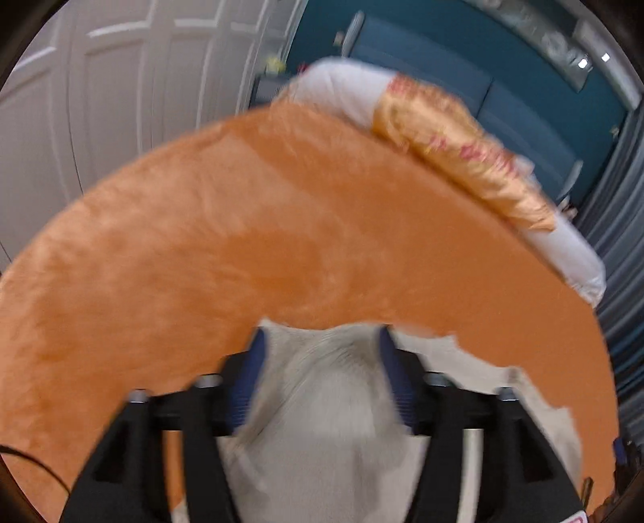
Q: The cream knitted garment at 334,406 vs the orange bed cover at 250,241: is the first one farther from the camera? Reply YES or NO.
A: NO.
Q: The spot at pixel 378,239 vs the spot at pixel 109,285: is the first one farther from the camera? Reply YES or NO.
A: YES.
Q: The spot at pixel 374,294 vs the spot at pixel 267,61: is the first one farther from the camera? Reply YES or NO.
A: NO.
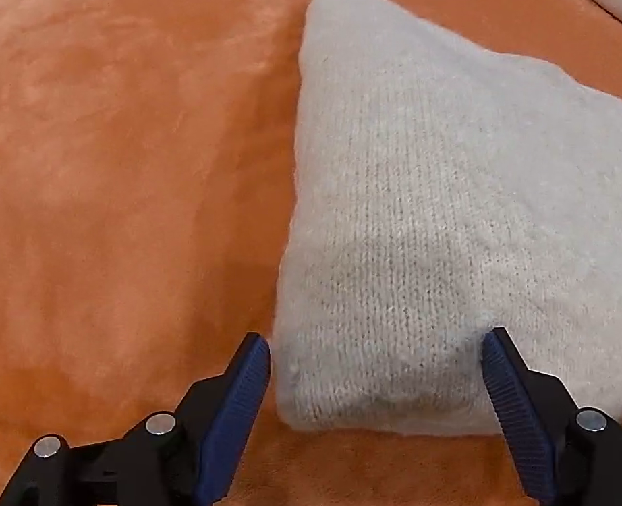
Q: The orange blanket at 73,120 vs the sweater at 484,187: is the first one farther from the camera? Reply YES or NO.
A: YES.
Q: The spot at pixel 175,229 vs the spot at pixel 457,260: is the first one farther from the camera? Reply YES or NO.
A: YES.
Q: The spot at pixel 339,148 vs the spot at pixel 438,46: is the first one farther from the camera? Reply YES or NO.
A: NO.
